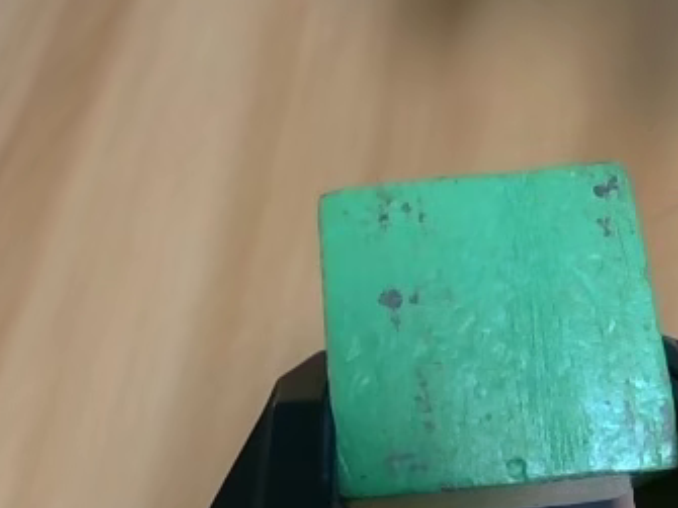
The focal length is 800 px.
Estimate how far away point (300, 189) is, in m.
0.264
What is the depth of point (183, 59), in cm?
29.4
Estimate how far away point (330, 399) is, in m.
0.106
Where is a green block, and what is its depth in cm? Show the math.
Pixel: (494, 353)
Edges: (328, 359), (656, 325)
Size in pixels = √((656 − 328)² + (359 − 325)²) = 330 px
Real size ≈ 4.3 cm
Distance = focal length × real size / size in pixels = 800 × 4.3 / 330 = 10.4 cm
